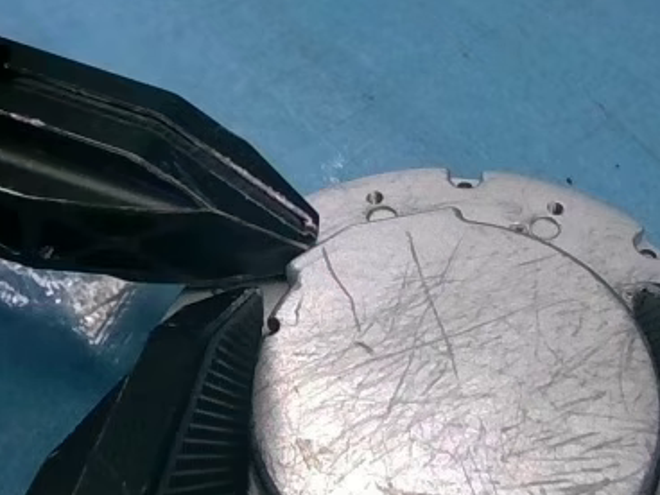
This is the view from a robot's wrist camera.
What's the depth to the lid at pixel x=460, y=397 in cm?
9.2
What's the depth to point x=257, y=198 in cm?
10.9
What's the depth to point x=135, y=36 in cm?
20.8
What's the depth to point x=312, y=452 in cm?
8.9
